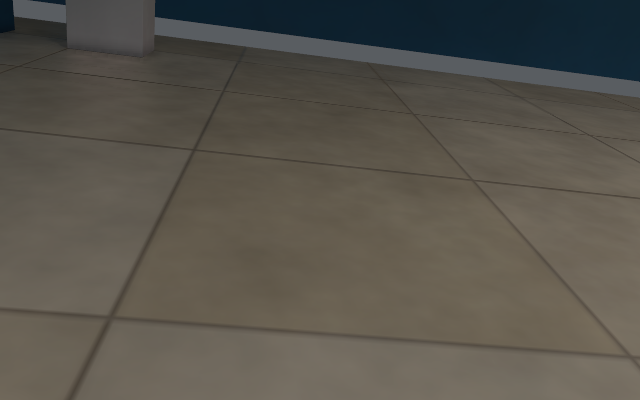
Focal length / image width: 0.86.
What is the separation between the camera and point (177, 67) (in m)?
1.462

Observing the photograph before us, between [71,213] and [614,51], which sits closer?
[71,213]

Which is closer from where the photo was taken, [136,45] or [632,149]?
[632,149]

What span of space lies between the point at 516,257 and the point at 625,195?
0.415 m

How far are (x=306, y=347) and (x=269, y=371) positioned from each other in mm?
43

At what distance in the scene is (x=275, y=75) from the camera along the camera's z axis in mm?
1548

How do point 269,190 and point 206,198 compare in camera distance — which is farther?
point 269,190

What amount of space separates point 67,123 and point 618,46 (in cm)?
264.1

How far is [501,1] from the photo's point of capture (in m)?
2.560

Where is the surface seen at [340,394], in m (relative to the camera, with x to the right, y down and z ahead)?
(0.015, 0.140, 0.398)

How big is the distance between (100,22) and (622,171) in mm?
1315

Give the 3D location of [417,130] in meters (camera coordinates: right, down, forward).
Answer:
(0.207, -0.147, 1.173)

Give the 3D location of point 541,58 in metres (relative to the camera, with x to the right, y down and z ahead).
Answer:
(1.071, -0.684, 2.673)

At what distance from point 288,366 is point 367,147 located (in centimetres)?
63.2

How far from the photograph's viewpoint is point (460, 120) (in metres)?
1.325

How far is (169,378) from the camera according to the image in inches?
15.36

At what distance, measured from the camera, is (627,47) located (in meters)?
2.677

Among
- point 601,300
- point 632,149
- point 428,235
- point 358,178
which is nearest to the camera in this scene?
point 601,300

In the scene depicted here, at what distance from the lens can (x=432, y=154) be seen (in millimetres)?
1016

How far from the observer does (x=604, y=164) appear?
111.9 cm

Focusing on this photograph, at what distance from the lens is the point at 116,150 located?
80.8 cm

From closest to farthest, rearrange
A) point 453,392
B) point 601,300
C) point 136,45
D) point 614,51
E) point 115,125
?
1. point 453,392
2. point 601,300
3. point 115,125
4. point 136,45
5. point 614,51

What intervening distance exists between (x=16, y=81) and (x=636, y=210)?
3.790 feet
